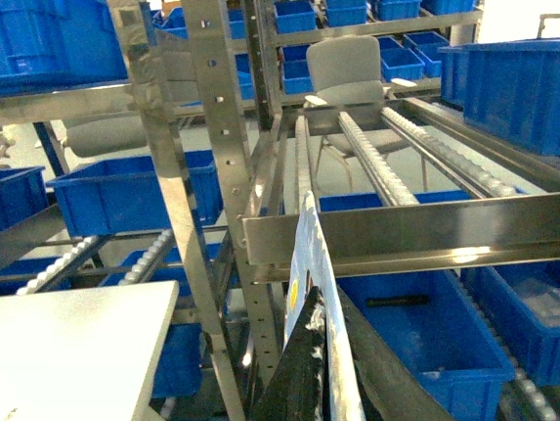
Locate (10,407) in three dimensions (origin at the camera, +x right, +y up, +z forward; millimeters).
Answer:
(-344, -252, 510)

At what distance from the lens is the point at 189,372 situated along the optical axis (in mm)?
985

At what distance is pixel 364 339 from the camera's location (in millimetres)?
75

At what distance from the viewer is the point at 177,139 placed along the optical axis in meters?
0.578

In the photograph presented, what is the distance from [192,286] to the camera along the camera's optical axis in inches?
27.86

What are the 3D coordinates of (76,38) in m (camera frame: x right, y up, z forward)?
(-0.296, 0.251, 0.583)

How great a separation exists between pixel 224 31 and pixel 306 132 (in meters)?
0.628

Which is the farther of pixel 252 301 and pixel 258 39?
pixel 258 39

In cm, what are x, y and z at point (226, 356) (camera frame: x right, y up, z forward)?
(-10.8, -29.7, 80.1)

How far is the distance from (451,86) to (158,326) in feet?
3.040

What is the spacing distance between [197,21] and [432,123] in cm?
74.3

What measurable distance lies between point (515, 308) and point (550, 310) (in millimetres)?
226

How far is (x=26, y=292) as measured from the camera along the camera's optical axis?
2.792 feet

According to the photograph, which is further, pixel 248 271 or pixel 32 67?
pixel 248 271

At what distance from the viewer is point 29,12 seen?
493 millimetres

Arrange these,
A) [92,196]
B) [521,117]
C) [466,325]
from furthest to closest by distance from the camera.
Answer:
1. [92,196]
2. [466,325]
3. [521,117]

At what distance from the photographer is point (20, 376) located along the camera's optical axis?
554 mm

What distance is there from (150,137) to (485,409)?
820 millimetres

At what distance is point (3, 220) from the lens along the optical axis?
4.013 ft

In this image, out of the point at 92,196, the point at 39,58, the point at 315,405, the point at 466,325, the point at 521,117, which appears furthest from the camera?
the point at 92,196

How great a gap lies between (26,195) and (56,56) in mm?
966

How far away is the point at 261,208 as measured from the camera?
57.6cm

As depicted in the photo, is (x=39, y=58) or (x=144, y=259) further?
(x=144, y=259)
